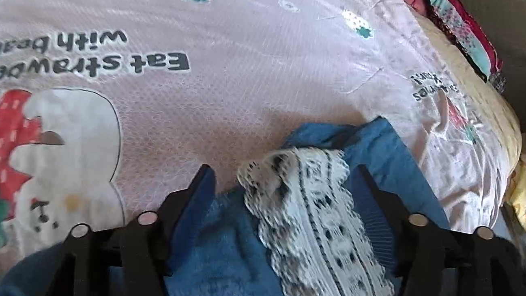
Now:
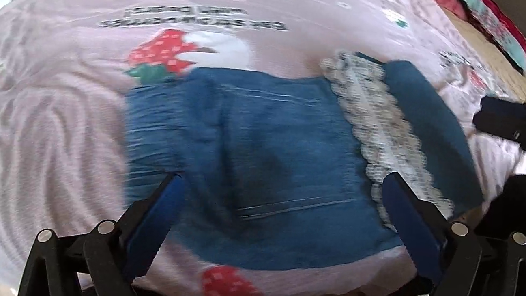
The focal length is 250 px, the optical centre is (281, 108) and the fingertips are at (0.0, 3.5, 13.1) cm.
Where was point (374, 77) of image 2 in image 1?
[332, 189]
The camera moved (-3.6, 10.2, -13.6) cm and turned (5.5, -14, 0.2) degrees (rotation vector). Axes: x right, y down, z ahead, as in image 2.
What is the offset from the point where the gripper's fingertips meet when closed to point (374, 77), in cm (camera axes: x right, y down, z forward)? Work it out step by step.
Same point in image 1: (332, 189)
Lens distortion: small
Corrected for the turn = (332, 189) rotated by (-5.5, 14, -0.2) degrees = (404, 225)
Disparity in y = 225 - 77 = 148 px
Pixels from centre = 225 - 108 = 117 px
Depth = (focal length · move down - pixels from centre · move ahead) / disparity = (250 · 10.2 - 117 · (-13.6)) / 148 = (2550 - (-1591.2)) / 148 = 4141.2 / 148 = 28.0 cm
Right of the camera ≈ 11.0 cm
Down from the camera ≈ -3.6 cm
Offset = (right, down, depth) - fingertips = (11.0, -3.6, 28.0) - (0.0, 3.5, 13.1) = (11.0, -7.1, 14.9) cm
Would the fingertips close on that exact spot? no
